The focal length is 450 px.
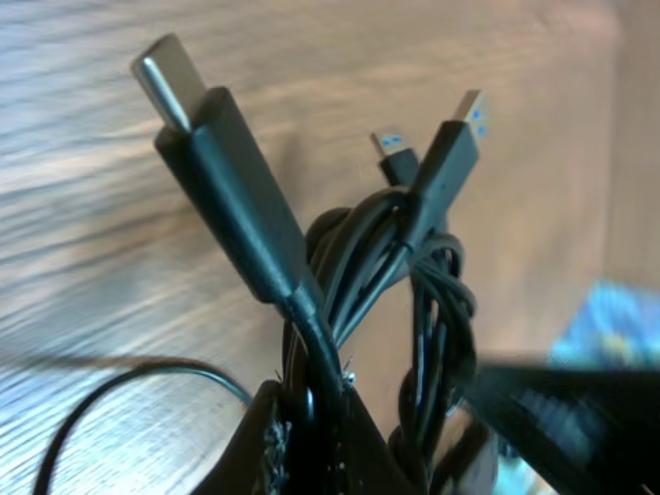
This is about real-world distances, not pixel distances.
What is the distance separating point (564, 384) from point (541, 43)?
405mm

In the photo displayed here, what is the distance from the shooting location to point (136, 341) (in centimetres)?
19.5

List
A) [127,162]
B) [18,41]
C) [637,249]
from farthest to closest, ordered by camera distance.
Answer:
[637,249] > [127,162] > [18,41]

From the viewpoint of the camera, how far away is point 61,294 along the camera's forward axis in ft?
0.56

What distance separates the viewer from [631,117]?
0.66m

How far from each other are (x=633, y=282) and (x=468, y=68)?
58.6 cm

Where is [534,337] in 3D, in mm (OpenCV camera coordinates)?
(260, 115, 577)

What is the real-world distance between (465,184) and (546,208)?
8.04 inches

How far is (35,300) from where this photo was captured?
0.536 feet

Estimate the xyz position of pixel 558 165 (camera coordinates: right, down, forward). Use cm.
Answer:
(27.3, -9.8, 54.0)

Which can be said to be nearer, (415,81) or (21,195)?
(21,195)

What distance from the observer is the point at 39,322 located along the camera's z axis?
166 millimetres

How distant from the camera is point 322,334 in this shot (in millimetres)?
82

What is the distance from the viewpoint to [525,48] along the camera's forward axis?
1.395ft

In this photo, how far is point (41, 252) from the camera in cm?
16.3

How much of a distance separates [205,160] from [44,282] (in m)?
0.14

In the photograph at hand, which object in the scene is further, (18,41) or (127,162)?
(127,162)

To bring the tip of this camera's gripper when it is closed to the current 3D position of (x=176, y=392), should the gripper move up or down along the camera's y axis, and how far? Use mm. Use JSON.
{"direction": "down", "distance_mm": 37}

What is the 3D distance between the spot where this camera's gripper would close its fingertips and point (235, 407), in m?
0.16

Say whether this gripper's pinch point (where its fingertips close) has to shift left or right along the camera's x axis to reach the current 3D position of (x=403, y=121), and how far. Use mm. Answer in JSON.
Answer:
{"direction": "right", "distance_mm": 54}

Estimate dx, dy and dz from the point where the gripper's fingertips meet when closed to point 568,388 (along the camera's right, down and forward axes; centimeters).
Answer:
(8.8, 1.5, 6.3)

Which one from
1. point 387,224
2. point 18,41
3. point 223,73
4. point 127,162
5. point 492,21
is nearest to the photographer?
point 387,224

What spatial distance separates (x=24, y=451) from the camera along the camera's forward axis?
169 mm

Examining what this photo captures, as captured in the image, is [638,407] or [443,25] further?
[443,25]

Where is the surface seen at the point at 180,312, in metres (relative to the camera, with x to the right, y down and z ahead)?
(-0.071, 0.031, 0.209)

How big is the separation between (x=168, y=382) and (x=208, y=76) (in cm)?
14.4
